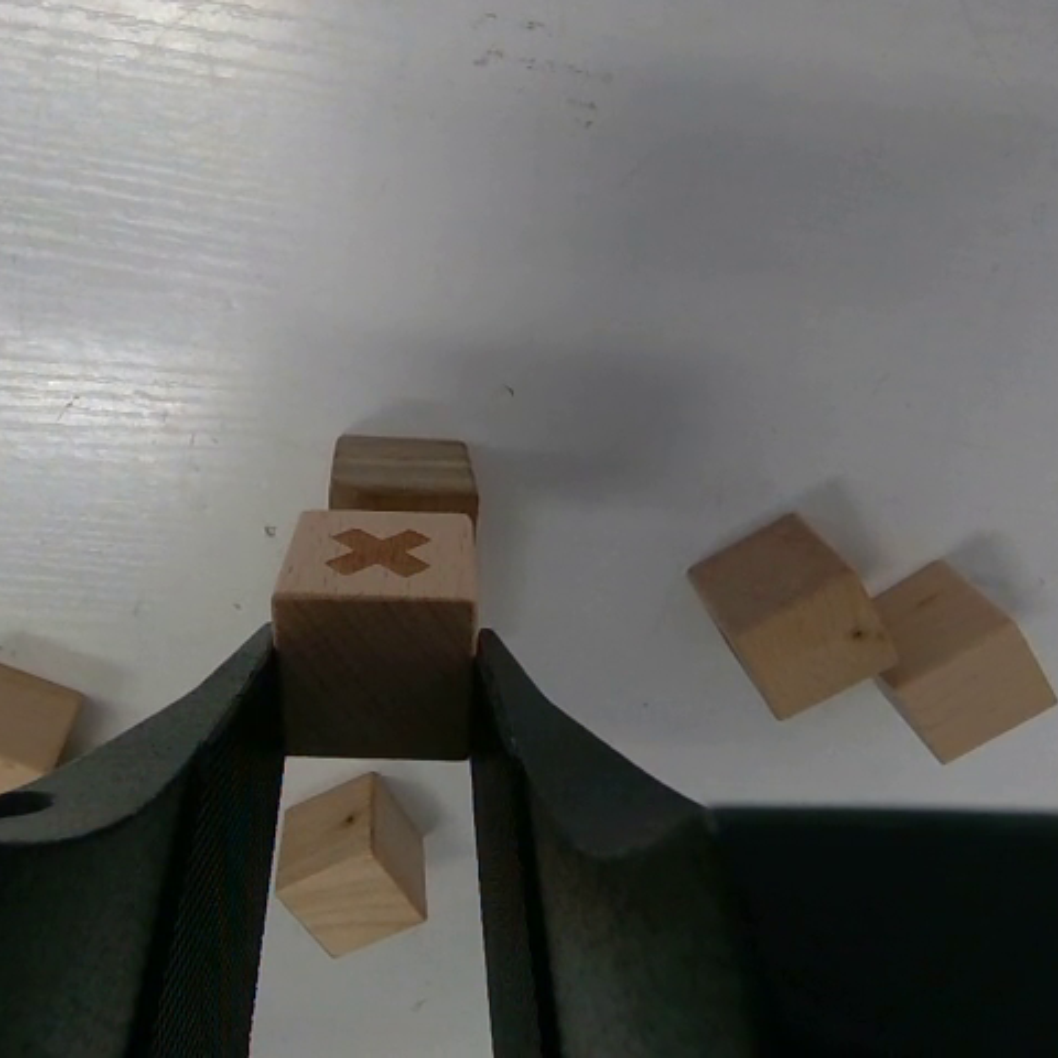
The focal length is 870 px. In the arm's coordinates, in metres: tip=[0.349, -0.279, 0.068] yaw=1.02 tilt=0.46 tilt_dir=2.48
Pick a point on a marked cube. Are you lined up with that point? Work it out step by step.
Marked cube: at (375, 594)
Where the gripper would land: (379, 637)
Gap right in the image ≈ -0.001 m
Gap up in the image ≈ 0.017 m
Image right, in the arm's axes = (cos(yaw), sin(yaw)) = (cos(1.02), sin(1.02)) = (0.523, 0.852)
Image up, in the arm's axes = (-sin(yaw), cos(yaw)) = (-0.852, 0.523)
Move = gap right × image right + gap up × image up = -0.001 × (0.523, 0.852) + 0.017 × (-0.852, 0.523) = (-0.015, 0.008) m
Goal = tip + move = (0.349, -0.279) + (-0.015, 0.008) = (0.334, -0.271) m
Length of the move = √((-0.015)² + 0.008²) = 0.017 m
Lined up (within 0.02 m)? 0.017 < 0.02, so yes
